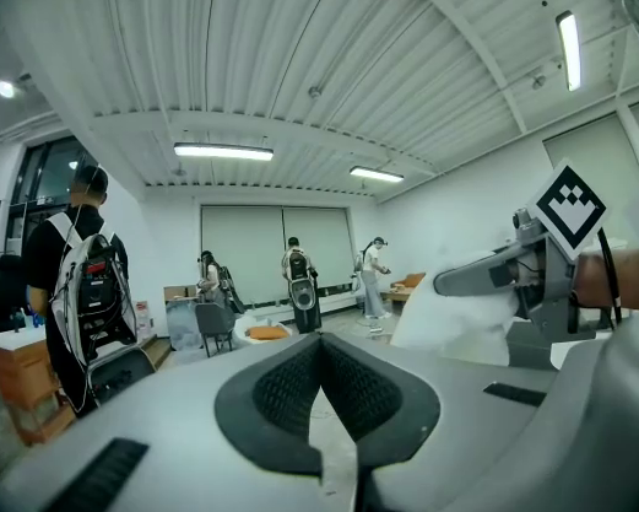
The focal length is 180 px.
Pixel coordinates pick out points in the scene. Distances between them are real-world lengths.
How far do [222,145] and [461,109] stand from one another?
3.07m

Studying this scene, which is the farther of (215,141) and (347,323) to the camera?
(347,323)

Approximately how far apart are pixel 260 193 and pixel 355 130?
228.5 cm

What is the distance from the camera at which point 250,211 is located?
12.288ft

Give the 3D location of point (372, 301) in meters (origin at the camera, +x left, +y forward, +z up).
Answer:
(-0.999, 3.422, -0.869)

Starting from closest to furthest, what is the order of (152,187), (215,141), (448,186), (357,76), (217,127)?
(357,76)
(217,127)
(215,141)
(152,187)
(448,186)

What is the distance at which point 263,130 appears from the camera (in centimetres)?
183.4

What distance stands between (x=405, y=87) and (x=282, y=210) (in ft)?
10.65

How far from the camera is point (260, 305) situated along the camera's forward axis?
3.65 meters

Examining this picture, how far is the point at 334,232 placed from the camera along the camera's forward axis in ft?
14.96

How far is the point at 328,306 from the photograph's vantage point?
4169mm

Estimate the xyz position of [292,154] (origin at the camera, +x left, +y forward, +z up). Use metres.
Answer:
(0.420, 2.627, 1.583)

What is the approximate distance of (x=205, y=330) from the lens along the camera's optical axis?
79.90 inches

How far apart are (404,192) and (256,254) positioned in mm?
3757

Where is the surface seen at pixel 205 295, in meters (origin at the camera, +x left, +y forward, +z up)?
(2.024, 2.978, -0.721)

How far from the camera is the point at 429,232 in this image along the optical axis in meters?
3.73

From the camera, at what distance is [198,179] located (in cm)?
286.2

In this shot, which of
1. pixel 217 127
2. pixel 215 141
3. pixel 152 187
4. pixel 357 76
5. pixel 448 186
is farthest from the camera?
pixel 448 186

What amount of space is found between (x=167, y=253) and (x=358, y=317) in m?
3.85

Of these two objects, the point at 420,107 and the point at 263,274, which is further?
the point at 263,274

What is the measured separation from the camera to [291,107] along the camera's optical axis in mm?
1694

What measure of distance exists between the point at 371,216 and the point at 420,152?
2.26m

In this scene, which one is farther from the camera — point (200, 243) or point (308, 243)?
point (308, 243)
